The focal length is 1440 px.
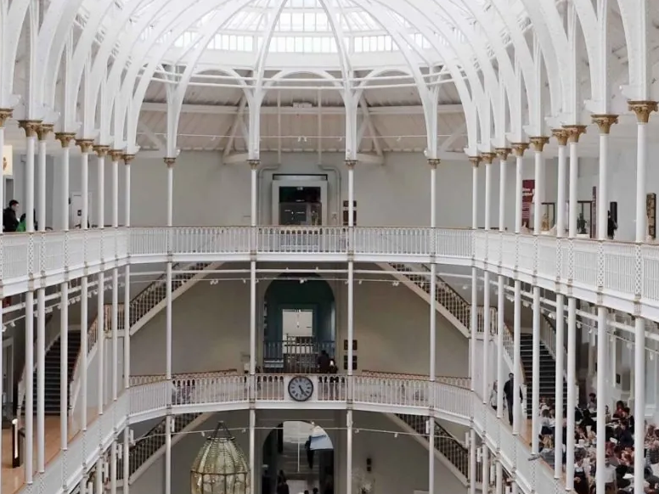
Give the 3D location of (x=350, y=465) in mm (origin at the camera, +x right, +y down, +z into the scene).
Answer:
(536, 5666, 37213)

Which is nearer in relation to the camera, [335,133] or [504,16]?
[504,16]

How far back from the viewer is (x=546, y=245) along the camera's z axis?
27217 mm

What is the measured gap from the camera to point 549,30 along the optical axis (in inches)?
1034

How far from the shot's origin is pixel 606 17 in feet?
79.8

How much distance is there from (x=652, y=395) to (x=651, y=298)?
22.9m

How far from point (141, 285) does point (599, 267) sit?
27785 millimetres

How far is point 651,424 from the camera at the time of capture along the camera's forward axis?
3836cm

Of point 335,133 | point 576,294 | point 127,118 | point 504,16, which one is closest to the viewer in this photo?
point 576,294

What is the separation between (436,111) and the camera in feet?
145

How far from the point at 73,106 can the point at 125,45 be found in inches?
336

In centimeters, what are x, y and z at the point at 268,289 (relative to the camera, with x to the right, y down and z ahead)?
(-210, 145, 4962)

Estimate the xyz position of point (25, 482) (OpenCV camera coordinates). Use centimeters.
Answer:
(-563, 435, 2643)

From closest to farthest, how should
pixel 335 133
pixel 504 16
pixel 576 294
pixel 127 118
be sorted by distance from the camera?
pixel 576 294 < pixel 504 16 < pixel 127 118 < pixel 335 133

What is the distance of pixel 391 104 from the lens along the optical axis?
49749 millimetres

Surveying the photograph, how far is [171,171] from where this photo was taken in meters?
42.7

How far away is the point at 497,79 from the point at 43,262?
15.7 meters

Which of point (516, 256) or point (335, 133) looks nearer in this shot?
point (516, 256)

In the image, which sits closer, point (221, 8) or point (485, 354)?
point (485, 354)

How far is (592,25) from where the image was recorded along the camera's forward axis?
23.5 meters

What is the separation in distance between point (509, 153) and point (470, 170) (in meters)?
15.8

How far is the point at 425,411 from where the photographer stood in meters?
41.1

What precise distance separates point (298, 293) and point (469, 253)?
11.1 m
